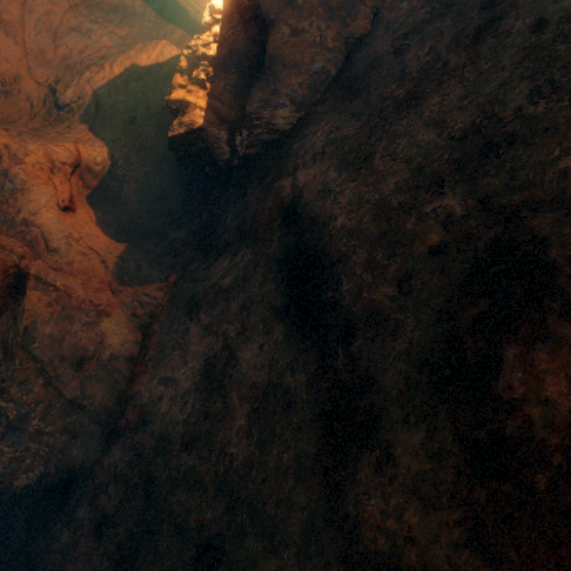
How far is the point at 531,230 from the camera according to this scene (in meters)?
2.93

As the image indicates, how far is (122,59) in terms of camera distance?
786 cm

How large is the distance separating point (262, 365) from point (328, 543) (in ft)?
4.64

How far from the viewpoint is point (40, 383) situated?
16.1 ft

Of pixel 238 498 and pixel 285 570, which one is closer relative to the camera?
pixel 285 570

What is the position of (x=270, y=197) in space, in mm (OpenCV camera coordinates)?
(-170, -914, 5336)

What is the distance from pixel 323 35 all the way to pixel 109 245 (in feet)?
11.6

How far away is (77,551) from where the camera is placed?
14.6 feet

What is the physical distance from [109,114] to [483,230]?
6.44 meters

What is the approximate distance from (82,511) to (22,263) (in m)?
2.34

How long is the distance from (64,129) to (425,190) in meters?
5.92

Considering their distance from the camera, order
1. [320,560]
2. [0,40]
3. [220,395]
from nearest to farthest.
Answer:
[320,560], [220,395], [0,40]

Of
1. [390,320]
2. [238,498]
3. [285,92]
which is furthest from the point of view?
[285,92]

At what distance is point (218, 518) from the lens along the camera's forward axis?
368 centimetres

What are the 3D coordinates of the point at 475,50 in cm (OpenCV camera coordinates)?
(145, -183, 408)

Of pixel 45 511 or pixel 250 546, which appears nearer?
pixel 250 546

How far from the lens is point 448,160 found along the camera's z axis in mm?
3611

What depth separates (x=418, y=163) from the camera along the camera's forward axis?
12.6ft

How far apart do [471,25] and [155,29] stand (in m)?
6.72

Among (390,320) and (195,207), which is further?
(195,207)

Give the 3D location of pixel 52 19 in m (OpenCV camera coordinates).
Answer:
(-3.82, -4.36, 7.97)

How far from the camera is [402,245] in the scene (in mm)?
3548

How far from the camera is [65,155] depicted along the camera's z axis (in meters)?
6.48
